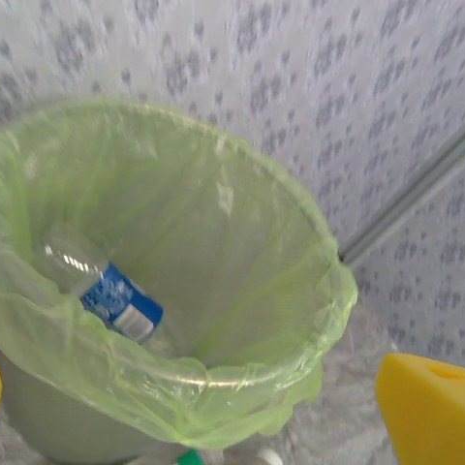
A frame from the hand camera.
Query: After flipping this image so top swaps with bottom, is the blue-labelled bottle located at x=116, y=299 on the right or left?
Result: left
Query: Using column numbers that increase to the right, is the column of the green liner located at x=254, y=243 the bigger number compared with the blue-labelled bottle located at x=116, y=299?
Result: yes
